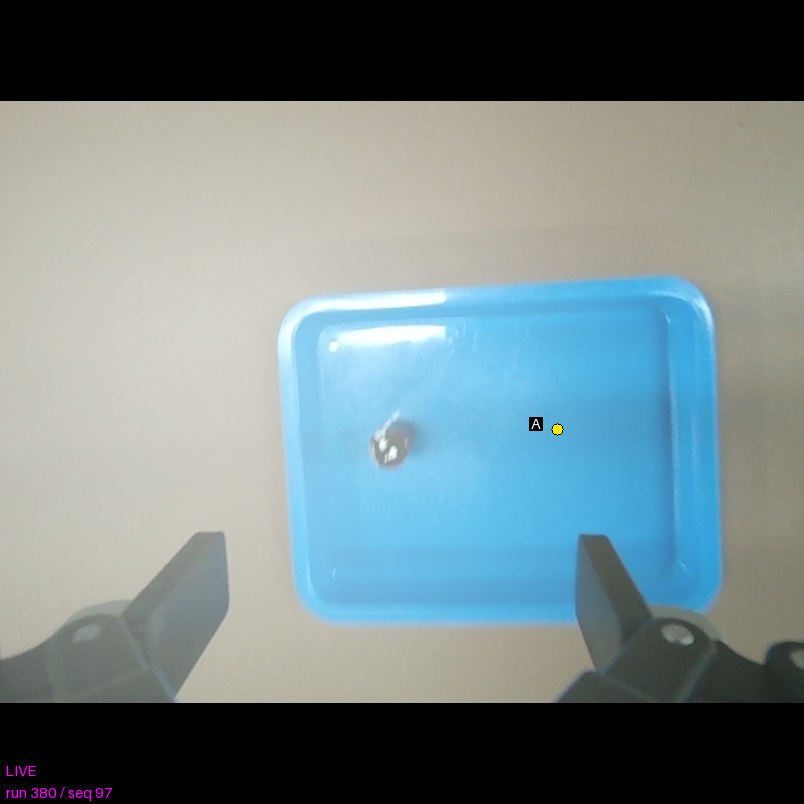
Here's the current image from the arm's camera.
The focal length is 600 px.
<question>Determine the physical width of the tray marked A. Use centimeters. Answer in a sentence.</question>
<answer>For the tray marked A, the width is 33.5 cm.</answer>
